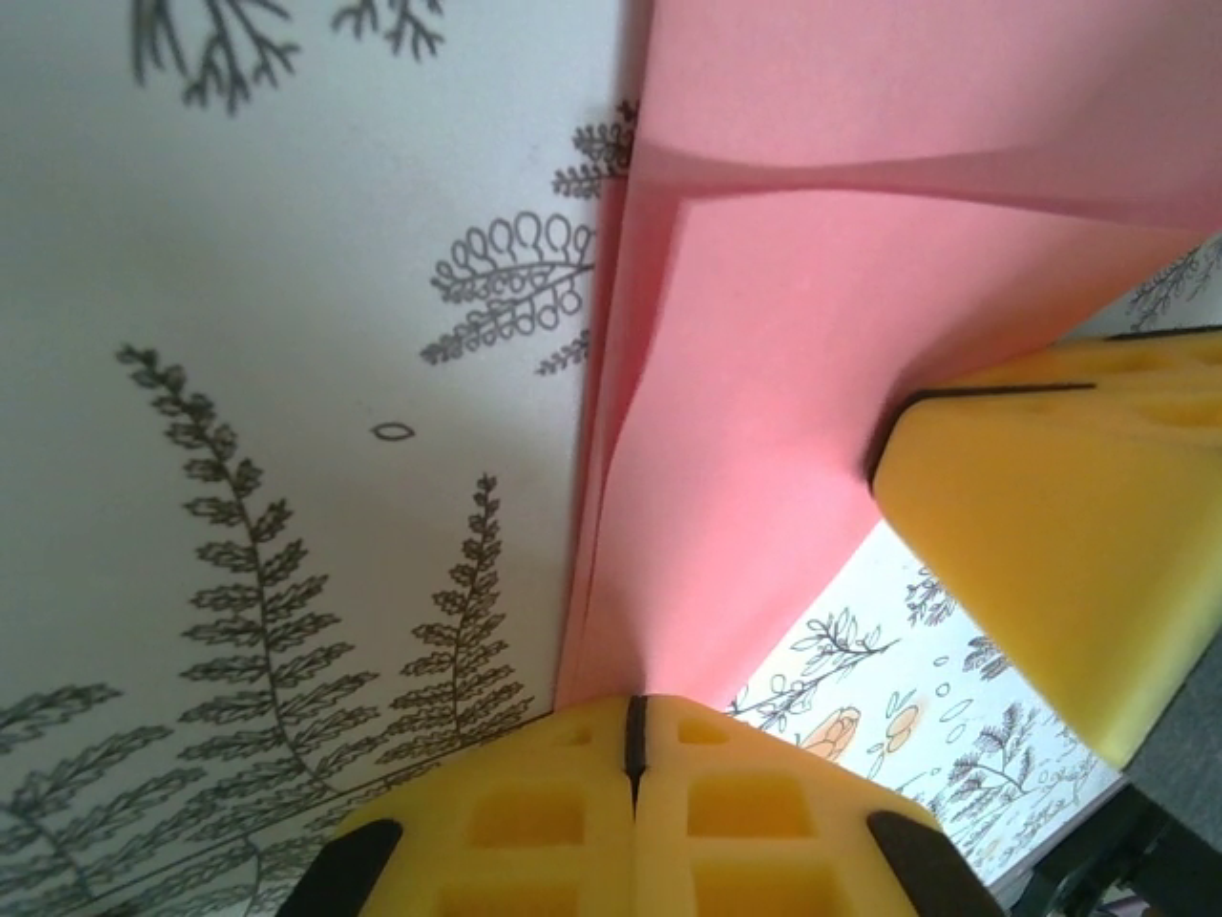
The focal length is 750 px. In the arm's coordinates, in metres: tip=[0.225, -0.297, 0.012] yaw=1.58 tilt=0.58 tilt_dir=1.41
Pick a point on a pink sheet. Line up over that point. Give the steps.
Pink sheet: at (884, 191)
Going straight down, the gripper lands at: (628, 727)
Error right in the picture ≈ 0.031 m
Error up in the picture ≈ 0.062 m
Picture right, in the arm's axes = (cos(yaw), sin(yaw)) = (cos(1.58), sin(1.58)) = (-0.009, 1.000)
Picture up, in the arm's axes = (-sin(yaw), cos(yaw)) = (-1.000, -0.009)
Move = error right × picture right + error up × picture up = 0.031 × (-0.009, 1.000) + 0.062 × (-1.000, -0.009) = (-0.062, 0.030) m
Target = tip + move = (0.225, -0.297) + (-0.062, 0.030) = (0.163, -0.267) m
Length of the move = √((-0.062)² + 0.030²) = 0.069 m
Already lined up (within 0.02 m)? 0.069 ≥ 0.02, so no
